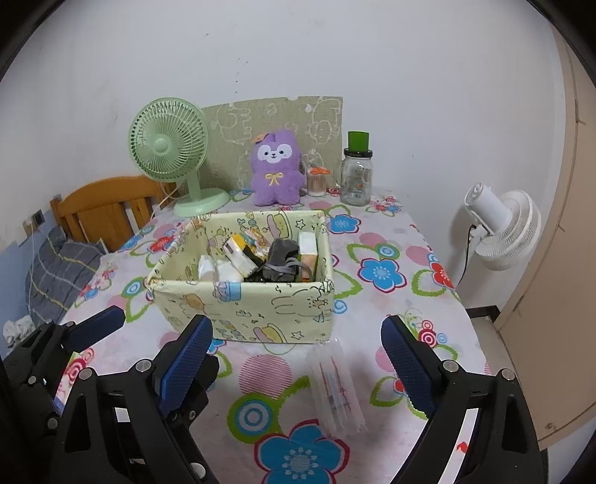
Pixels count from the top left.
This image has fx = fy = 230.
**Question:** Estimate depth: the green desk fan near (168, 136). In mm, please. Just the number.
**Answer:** 401

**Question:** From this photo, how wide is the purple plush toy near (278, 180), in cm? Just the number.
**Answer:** 12.5

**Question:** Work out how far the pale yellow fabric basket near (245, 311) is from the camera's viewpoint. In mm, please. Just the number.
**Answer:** 218

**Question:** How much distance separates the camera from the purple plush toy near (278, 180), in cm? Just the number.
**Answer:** 54.9

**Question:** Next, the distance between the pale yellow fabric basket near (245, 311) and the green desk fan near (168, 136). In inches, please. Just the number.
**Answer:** 17.1

